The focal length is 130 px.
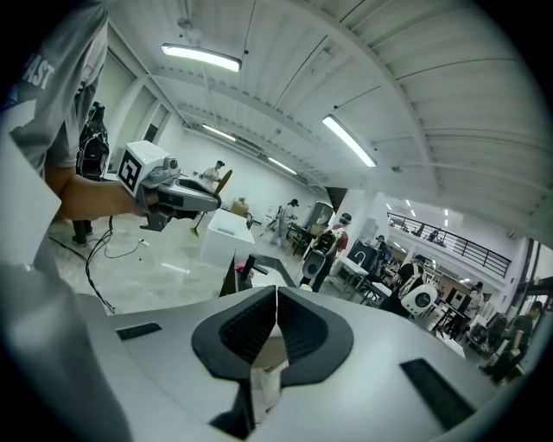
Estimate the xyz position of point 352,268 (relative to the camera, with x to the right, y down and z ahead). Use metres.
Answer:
(1.591, 0.954, 2.456)

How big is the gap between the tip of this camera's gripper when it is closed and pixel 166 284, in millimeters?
1772

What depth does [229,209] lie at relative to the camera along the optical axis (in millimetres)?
5099

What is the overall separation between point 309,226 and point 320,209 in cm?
79.6

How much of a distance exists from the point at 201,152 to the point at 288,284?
18.237ft

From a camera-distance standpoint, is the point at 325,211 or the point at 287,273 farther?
the point at 325,211

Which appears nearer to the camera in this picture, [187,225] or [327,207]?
[187,225]

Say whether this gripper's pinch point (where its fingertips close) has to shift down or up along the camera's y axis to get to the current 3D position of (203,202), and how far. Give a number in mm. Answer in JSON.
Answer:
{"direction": "up", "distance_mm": 85}

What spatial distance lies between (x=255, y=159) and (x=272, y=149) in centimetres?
112.5

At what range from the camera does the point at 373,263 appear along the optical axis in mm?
2816

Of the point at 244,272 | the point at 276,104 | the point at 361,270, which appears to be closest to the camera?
the point at 244,272

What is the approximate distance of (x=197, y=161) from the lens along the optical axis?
14.436 feet

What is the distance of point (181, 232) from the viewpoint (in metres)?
2.323

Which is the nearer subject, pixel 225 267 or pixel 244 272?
pixel 244 272

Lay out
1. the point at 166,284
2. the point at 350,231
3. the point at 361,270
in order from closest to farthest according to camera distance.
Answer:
the point at 166,284 → the point at 361,270 → the point at 350,231

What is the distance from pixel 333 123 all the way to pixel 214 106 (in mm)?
3120

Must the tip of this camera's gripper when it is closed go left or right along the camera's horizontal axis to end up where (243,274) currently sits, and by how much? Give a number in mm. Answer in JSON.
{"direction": "left", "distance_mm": 214}

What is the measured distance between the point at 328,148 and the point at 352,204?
1.819 m

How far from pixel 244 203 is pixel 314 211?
285.9 cm

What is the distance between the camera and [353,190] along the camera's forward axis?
3.699m

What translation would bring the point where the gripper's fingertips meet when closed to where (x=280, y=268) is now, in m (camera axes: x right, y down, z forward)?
(0.038, 0.380, 1.105)

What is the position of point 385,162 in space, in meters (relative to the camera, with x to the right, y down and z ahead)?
(2.109, -1.168, 1.989)

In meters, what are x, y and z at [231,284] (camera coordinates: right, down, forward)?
(-0.387, 0.520, 1.013)

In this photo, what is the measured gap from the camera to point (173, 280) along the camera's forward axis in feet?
4.137

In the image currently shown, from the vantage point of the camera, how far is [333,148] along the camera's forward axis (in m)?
2.583

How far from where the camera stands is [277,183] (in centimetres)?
539.0

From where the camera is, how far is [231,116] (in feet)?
9.600
